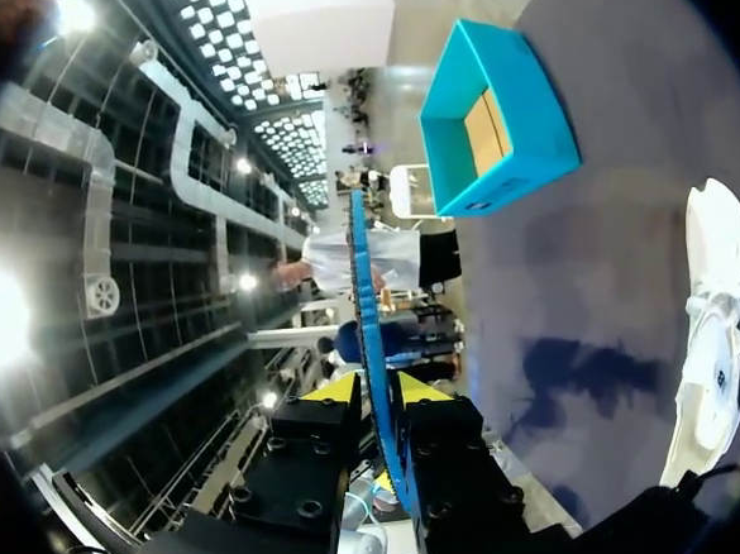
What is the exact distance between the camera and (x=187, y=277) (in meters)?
4.30

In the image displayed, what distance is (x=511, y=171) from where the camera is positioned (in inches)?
13.11

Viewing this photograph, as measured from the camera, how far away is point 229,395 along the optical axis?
4793mm

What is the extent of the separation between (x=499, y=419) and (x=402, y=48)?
4.59m

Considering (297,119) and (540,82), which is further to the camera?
(297,119)

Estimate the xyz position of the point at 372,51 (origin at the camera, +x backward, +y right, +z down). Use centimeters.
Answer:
(-380.0, 0.7, -438.5)

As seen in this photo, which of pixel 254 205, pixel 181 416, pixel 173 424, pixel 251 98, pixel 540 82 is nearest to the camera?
pixel 540 82

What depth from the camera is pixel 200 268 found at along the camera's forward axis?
15.342ft

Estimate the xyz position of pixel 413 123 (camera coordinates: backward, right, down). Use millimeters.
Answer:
(-3243, 586, -2145)

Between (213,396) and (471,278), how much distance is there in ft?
17.89

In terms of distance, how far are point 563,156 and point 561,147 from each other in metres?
0.01

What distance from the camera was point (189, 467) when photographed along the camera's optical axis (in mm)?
2943

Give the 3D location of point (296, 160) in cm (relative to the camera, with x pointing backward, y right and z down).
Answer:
(-661.4, -202.7, -319.5)

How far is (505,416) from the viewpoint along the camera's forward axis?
0.59 metres

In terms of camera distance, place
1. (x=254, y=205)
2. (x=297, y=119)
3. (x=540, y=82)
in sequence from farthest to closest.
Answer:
(x=254, y=205) > (x=297, y=119) > (x=540, y=82)

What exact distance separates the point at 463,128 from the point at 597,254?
0.54 m

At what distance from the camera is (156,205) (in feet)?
11.17

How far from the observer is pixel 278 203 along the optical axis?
6.90 metres

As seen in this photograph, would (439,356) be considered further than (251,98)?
No

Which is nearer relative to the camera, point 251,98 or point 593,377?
point 593,377

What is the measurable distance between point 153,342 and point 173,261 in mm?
1529

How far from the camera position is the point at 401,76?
3.27 metres

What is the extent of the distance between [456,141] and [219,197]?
5.87 m
